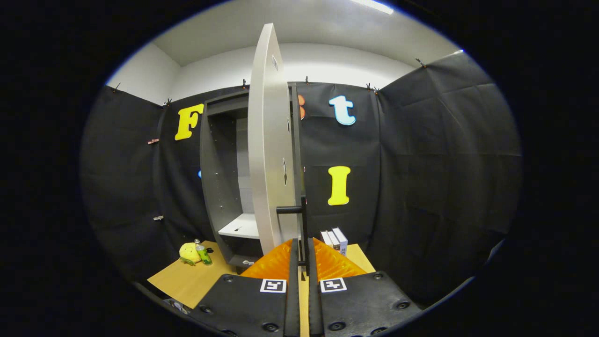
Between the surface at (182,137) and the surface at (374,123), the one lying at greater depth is the surface at (374,123).
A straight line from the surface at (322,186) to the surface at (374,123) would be 26.2 in long.
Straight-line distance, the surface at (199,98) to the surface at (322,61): 42.2 in.
